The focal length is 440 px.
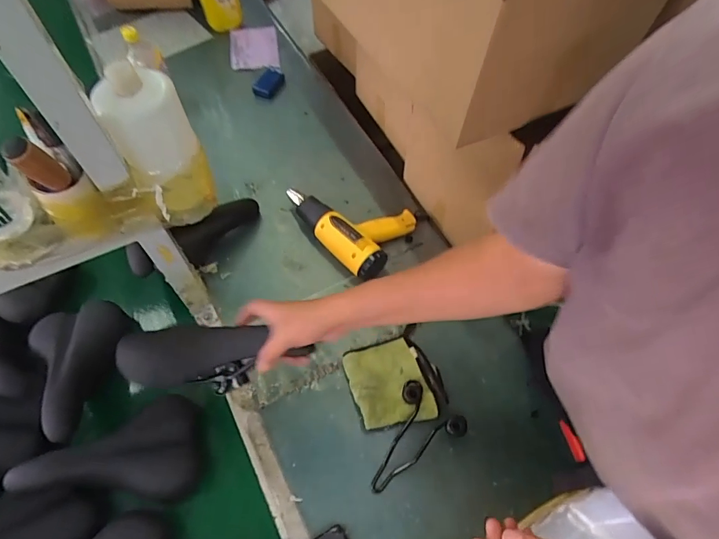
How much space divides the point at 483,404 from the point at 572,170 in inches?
21.98

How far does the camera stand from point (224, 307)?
2.858 feet

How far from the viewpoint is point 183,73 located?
115.6 centimetres

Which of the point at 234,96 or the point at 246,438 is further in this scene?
the point at 234,96

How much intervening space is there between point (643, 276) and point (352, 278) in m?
0.65

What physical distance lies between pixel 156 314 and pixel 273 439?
0.42 m

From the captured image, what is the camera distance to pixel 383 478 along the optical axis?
0.70m

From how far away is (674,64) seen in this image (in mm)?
221

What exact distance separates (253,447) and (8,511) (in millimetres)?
345

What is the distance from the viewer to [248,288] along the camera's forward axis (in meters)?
0.88

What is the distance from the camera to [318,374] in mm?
796

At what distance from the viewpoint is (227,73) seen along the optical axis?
1212 millimetres

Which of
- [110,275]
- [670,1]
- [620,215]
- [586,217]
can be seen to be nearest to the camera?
[620,215]

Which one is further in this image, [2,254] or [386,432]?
[386,432]

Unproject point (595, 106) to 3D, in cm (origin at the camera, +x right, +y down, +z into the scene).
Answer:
(15.3, -10.6, 28.6)

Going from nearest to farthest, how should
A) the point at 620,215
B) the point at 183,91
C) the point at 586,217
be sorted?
the point at 620,215 → the point at 586,217 → the point at 183,91

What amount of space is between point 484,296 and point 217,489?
518 millimetres

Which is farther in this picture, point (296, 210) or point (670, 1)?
point (296, 210)

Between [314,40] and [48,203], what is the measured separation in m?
1.11

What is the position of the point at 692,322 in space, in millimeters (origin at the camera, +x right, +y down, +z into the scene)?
(181, 29, 239)

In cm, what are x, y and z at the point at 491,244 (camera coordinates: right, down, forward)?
(15.4, -2.9, 51.3)

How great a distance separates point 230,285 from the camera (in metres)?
0.87

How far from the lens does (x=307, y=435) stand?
0.74 meters
